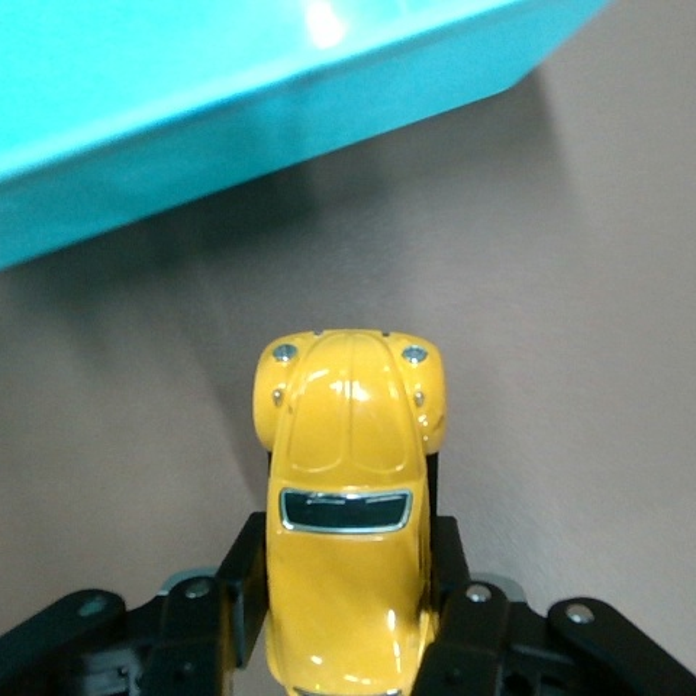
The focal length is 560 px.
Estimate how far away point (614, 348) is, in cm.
21.1
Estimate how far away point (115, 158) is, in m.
0.115
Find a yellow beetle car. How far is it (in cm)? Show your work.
Location: (348, 399)
Edge pixels: (267, 512), (431, 512)
Size in pixels = 431 - 267 = 164 px
True size ≈ 3.9 cm
Depth = focal length × true size / size in pixels = 560 × 3.9 / 164 = 13.3 cm
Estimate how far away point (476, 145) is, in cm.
19.9
